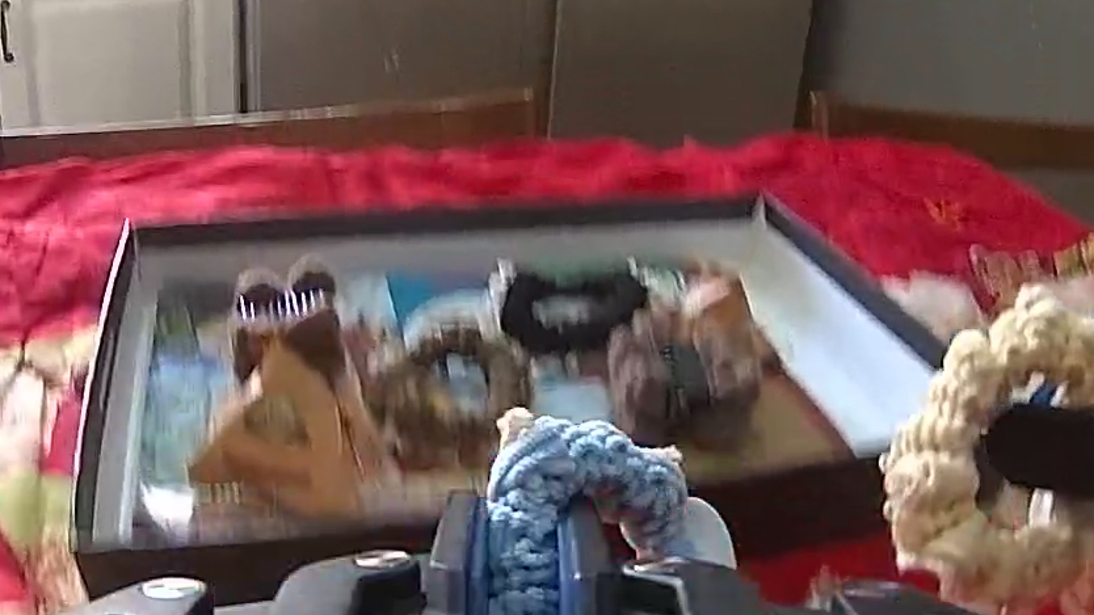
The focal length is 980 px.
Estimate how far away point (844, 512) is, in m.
0.303
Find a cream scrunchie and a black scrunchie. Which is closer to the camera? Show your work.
Cream scrunchie: at (992, 563), depth ≈ 17.9 cm
Black scrunchie: at (606, 297), depth ≈ 41.8 cm
Comparison: 17.9 < 41.8
Closer: cream scrunchie
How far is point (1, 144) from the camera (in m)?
0.623
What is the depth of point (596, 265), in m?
0.476
